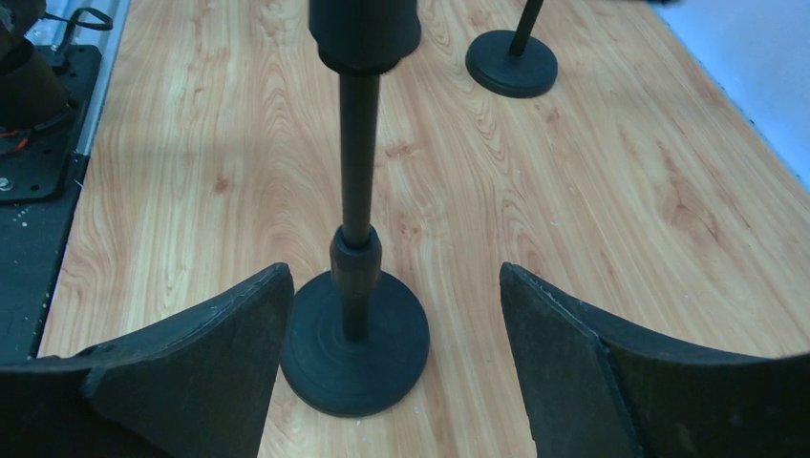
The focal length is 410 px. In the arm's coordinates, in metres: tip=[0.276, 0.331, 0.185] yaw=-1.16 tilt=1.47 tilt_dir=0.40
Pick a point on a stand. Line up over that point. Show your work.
Stand: at (510, 59)
Going straight down, the gripper lands at: (363, 380)
Offset right in the picture: about 0.150 m
Offset up in the picture: about 0.357 m
Picture right, in the arm's axes = (cos(yaw), sin(yaw)) = (cos(-1.16), sin(-1.16)) = (0.399, -0.917)
Picture up, in the arm's axes = (-sin(yaw), cos(yaw)) = (0.917, 0.399)
Move = offset right * picture right + offset up * picture up = 0.150 * (0.399, -0.917) + 0.357 * (0.917, 0.399) = (0.387, 0.005) m
Goal = tip + move = (0.276, 0.331) + (0.387, 0.005) = (0.663, 0.336) m
Length of the move = sqrt(0.387^2 + 0.005^2) = 0.387 m
Lined up already (within 0.02 m)? 0.387 >= 0.02, so no
